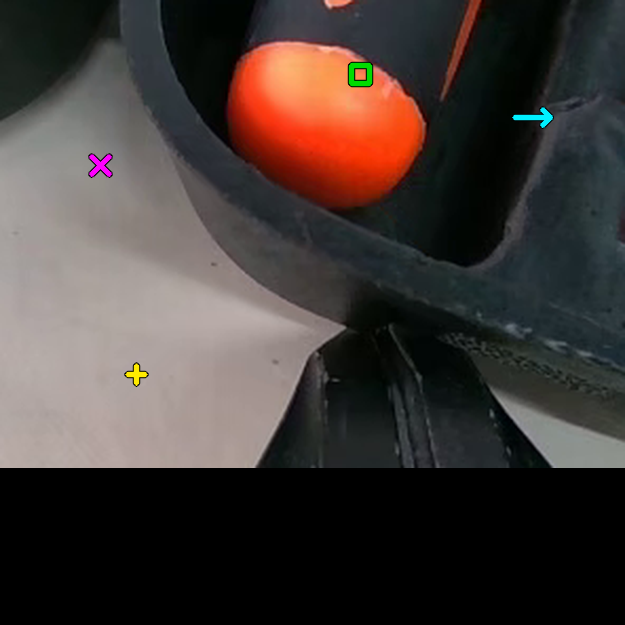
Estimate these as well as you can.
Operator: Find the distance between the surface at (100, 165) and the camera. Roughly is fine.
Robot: approx. 11 cm
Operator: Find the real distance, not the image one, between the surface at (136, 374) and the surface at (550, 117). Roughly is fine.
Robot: approx. 6 cm
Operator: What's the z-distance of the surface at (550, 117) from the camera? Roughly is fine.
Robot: approx. 9 cm
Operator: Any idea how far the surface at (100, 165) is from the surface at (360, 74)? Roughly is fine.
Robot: approx. 4 cm
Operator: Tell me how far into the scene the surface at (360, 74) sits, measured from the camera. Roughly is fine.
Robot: approx. 8 cm
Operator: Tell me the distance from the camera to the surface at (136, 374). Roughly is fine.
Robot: approx. 10 cm
